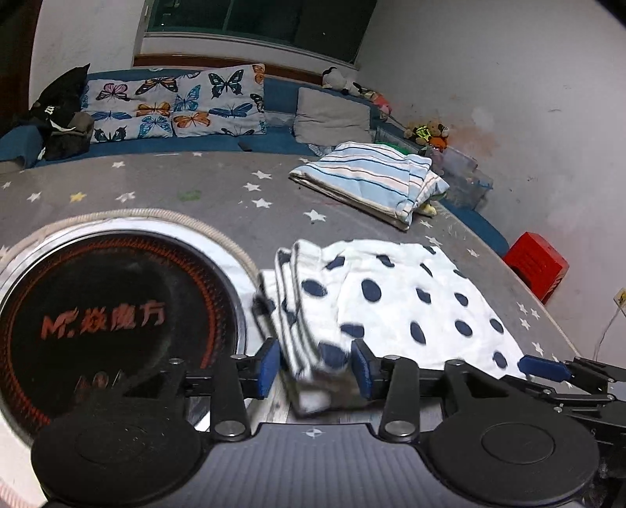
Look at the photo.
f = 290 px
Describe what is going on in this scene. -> A black gripper with blue pads is reaching over a grey surface in a room with pale walls and a window. Folded fabric lies in front of it, with a round black plate to the left. Behind are a blue seat with cushions, some soft toys, and a red object near the right wall.
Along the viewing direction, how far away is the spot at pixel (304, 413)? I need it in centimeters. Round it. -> 17
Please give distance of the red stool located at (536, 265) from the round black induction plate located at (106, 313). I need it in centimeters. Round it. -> 151
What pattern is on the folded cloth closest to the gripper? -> Dark dots on white
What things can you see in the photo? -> There are folded cloths, a round black plate, cushions, soft toys, a clear plastic container, a black bag, a red object and a gripper.
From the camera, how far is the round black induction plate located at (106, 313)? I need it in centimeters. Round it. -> 19
